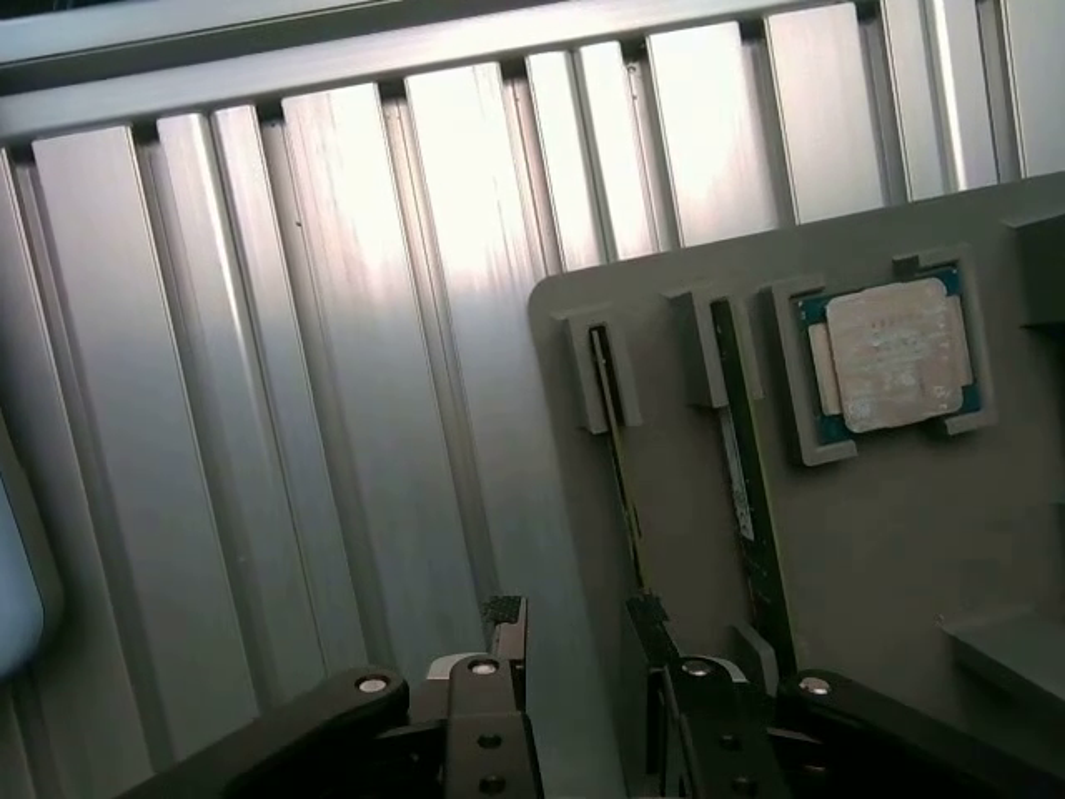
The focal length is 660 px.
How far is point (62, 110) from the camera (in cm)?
20.6
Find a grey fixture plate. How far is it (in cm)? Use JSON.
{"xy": [929, 531], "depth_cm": 21.7}
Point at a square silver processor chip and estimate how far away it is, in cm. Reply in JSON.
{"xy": [896, 337], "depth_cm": 20.0}
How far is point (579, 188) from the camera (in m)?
0.21
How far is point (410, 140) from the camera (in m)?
0.22
